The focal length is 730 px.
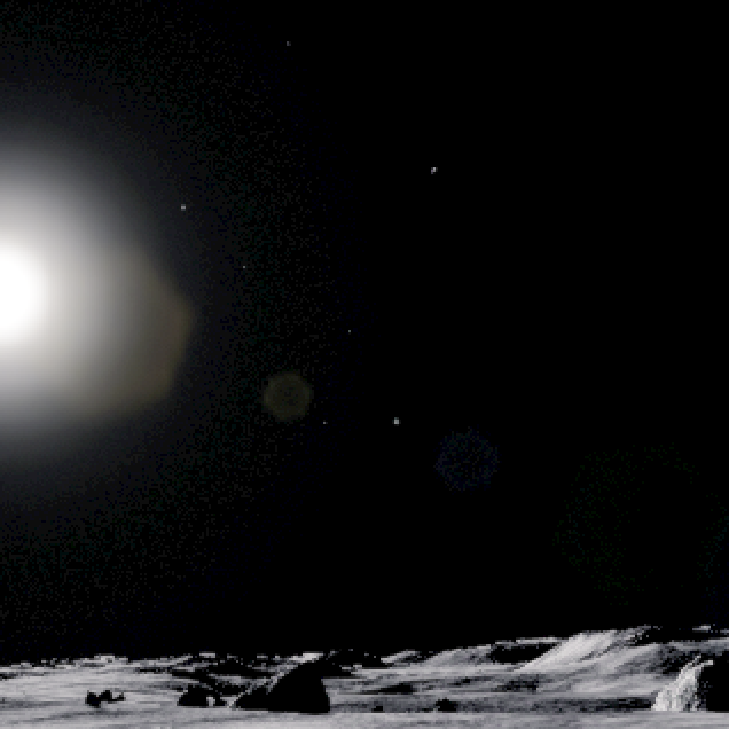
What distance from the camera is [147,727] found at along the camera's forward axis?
5474 centimetres

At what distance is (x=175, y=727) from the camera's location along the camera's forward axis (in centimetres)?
5420

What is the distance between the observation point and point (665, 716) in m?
52.2

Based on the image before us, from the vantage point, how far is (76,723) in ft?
200

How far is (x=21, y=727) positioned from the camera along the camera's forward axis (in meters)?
57.2

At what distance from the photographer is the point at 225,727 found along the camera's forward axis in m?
53.3
